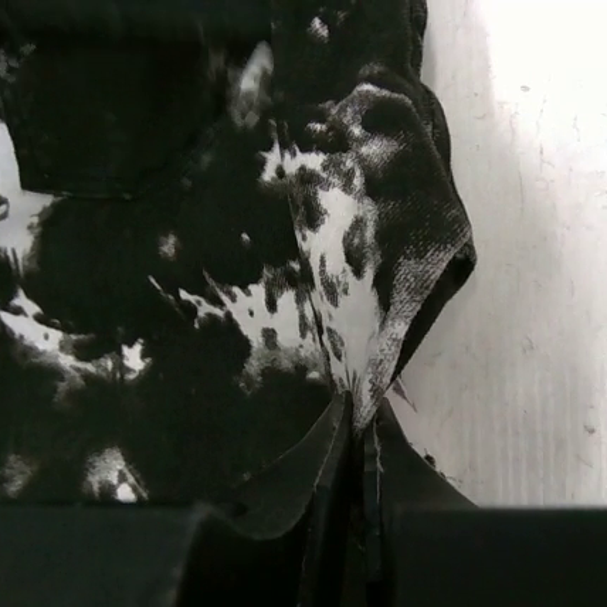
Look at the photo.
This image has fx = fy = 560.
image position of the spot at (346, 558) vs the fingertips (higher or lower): Lower.
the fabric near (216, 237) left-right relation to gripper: Left.
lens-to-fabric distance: 20 centimetres.
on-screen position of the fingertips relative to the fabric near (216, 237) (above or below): Below.
